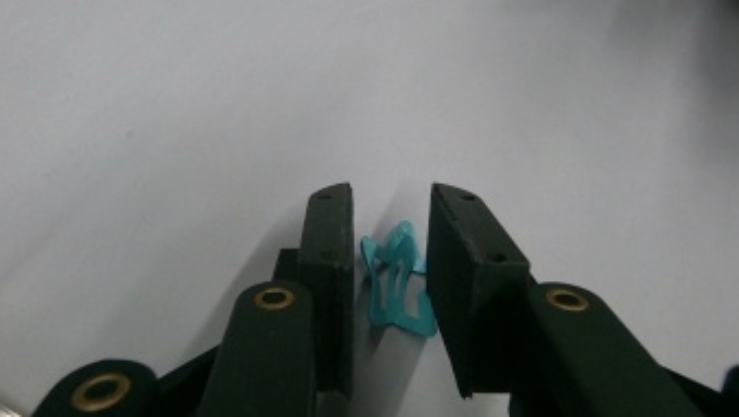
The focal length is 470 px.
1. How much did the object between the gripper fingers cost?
I can't tell its price from the photo.
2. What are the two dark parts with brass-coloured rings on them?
The gripper's fingers
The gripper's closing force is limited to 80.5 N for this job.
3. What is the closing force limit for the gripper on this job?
The closing force limit is 80.5 N.
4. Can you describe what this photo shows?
Two dark gripper fingers reach in from the bottom of the view, on either side of a small teal clip-like item. The surface beneath is plain and pale, with soft shadows around the gripper.
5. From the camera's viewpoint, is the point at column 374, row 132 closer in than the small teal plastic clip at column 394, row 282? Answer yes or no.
no
